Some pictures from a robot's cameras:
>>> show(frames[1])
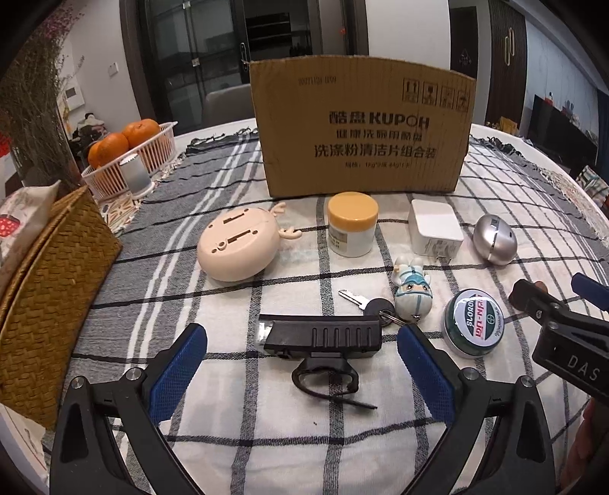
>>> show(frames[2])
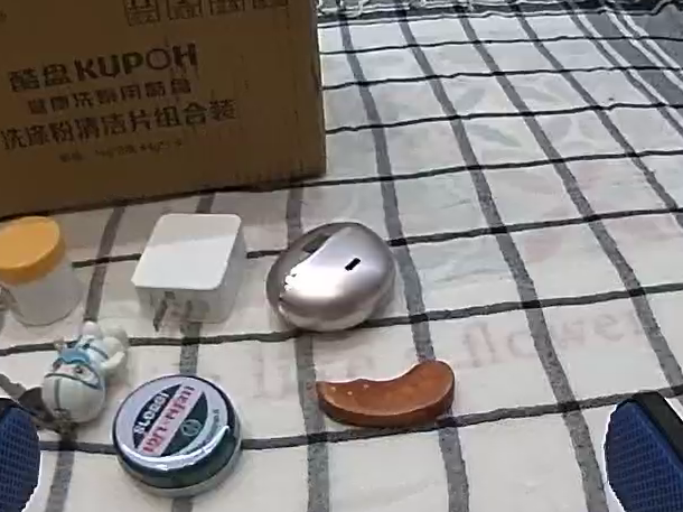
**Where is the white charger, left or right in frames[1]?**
right

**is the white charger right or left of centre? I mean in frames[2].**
left

